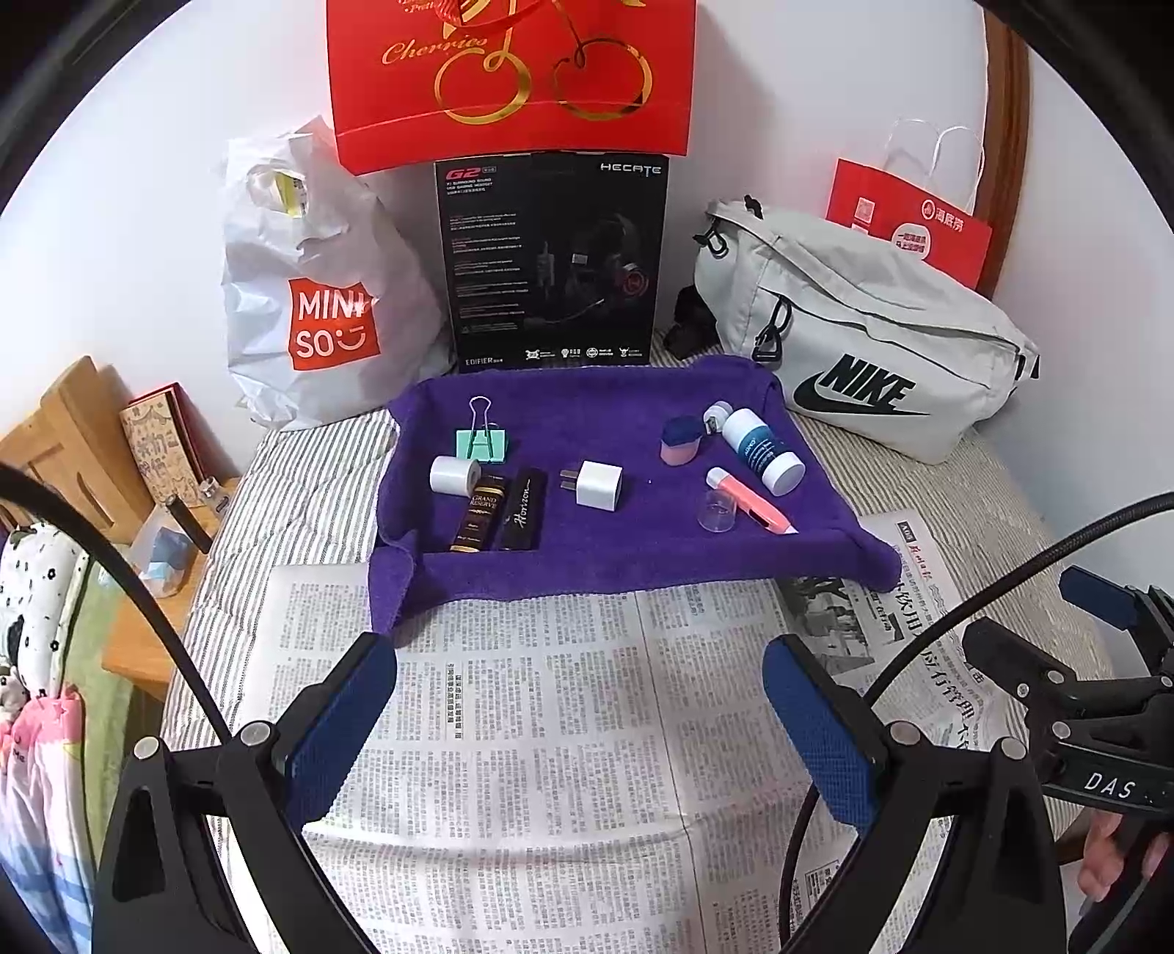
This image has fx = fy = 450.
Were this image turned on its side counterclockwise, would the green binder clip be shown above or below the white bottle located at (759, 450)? below
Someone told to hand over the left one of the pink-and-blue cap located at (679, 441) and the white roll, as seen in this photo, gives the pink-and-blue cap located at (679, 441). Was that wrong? yes
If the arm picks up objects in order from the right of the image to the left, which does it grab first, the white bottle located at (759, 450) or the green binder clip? the white bottle
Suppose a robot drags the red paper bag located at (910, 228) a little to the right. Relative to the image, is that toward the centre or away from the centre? away from the centre
